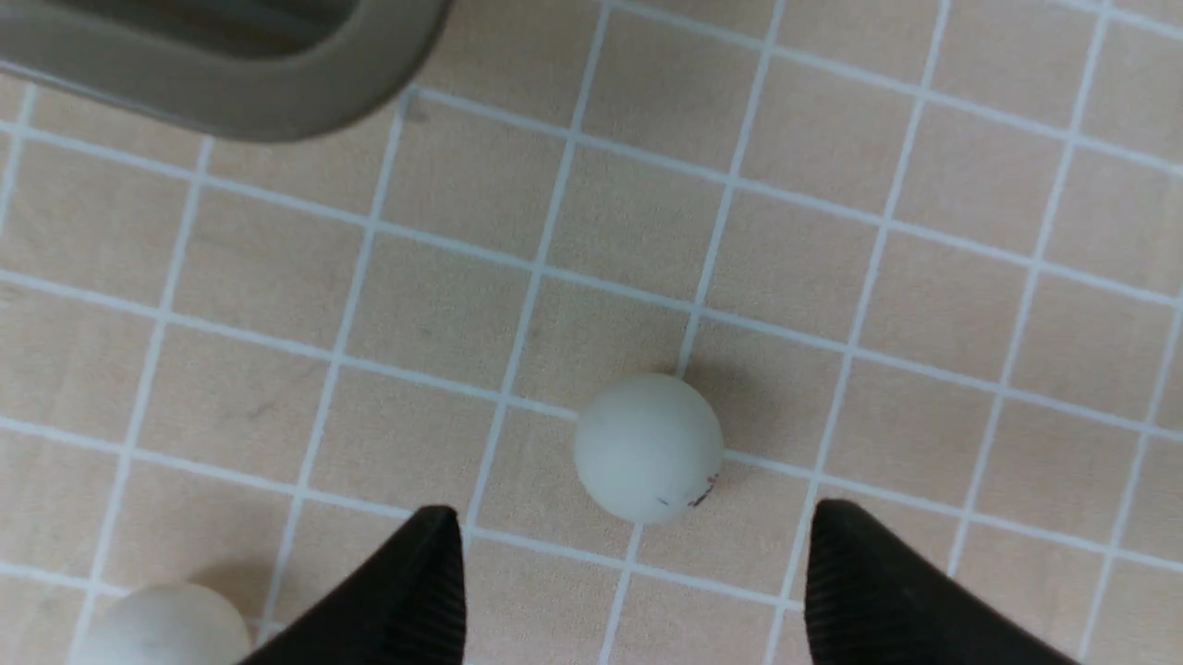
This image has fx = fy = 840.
> What's the actual width across the ball near <647, 432>? Tell me briefly.
Probably around 3.8 centimetres.
